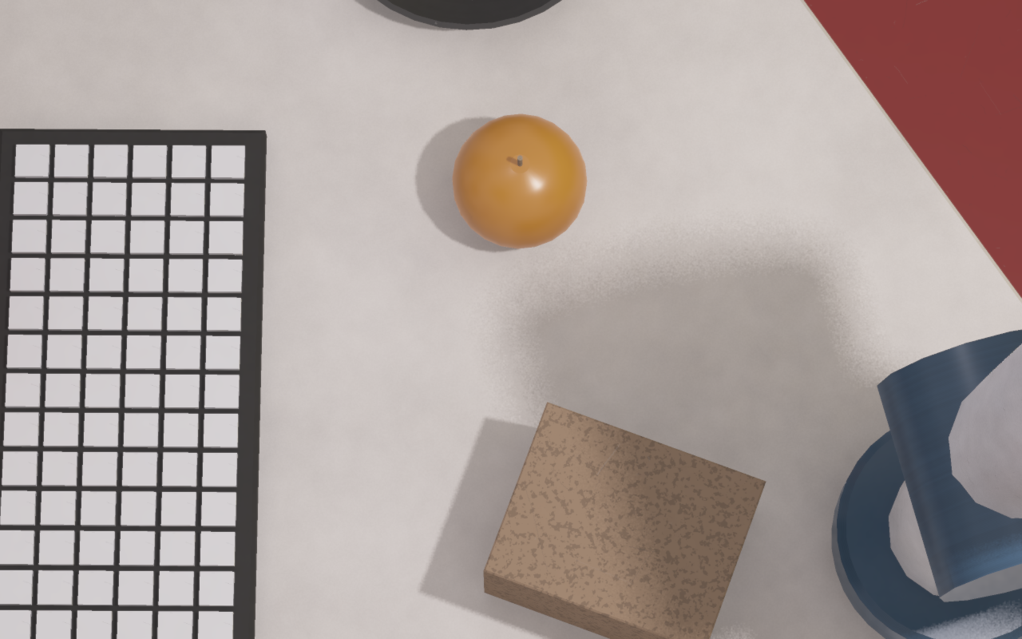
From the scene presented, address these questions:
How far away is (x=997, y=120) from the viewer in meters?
2.51

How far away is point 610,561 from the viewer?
1.55 m

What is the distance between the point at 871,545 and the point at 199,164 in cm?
37.2

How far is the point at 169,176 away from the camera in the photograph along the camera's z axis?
164.9 cm

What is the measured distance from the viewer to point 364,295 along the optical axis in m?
1.65

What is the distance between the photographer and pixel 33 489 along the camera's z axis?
5.291 feet

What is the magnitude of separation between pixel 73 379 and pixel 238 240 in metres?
0.10

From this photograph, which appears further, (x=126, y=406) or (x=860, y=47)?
(x=860, y=47)

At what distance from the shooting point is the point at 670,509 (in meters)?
1.56

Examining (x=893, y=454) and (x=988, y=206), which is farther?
(x=988, y=206)

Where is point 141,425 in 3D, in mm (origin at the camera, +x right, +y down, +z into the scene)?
(-176, 50, 1617)

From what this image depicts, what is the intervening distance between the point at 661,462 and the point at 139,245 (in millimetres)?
278

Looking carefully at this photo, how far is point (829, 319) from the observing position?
164.8 cm

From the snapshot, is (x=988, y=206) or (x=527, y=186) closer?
(x=527, y=186)

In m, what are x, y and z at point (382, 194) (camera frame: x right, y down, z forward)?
(-0.063, -0.061, 1.662)

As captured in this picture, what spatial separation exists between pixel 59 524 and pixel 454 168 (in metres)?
0.25

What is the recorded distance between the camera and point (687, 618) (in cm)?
154.8
